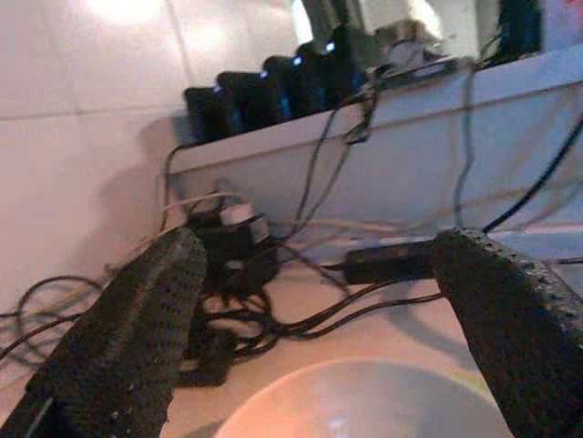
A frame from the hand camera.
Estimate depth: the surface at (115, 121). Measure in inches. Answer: approx. 25.0 in
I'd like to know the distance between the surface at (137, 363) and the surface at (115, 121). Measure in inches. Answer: approx. 26.2 in
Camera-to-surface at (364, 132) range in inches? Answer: approx. 15.4 in
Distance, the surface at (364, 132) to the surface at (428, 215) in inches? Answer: approx. 6.2 in
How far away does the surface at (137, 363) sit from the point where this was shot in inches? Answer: approx. 2.5 in
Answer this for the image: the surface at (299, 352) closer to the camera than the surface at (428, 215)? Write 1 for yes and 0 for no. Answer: 1
